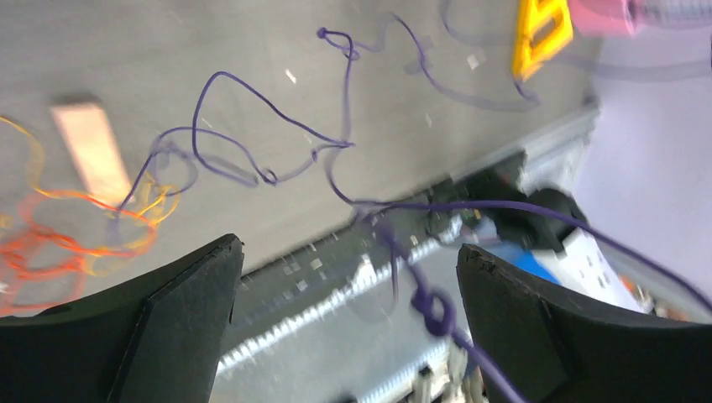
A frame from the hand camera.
Camera distance of the point at x=592, y=62?
A) 56.8 cm
B) 111.8 cm
C) 219.8 cm
A
Camera distance of the point at x=335, y=289?
A) 22.5 cm
B) 49.5 cm
B
Camera distance of the point at x=243, y=235?
A) 76.1 cm
B) 36.8 cm
B
Camera distance of the point at x=459, y=190?
A) 25.4 cm
B) 230.1 cm
C) 52.9 cm
D) 110.3 cm
C
Camera distance of the point at x=436, y=102?
A) 42.3 cm
B) 20.9 cm
A
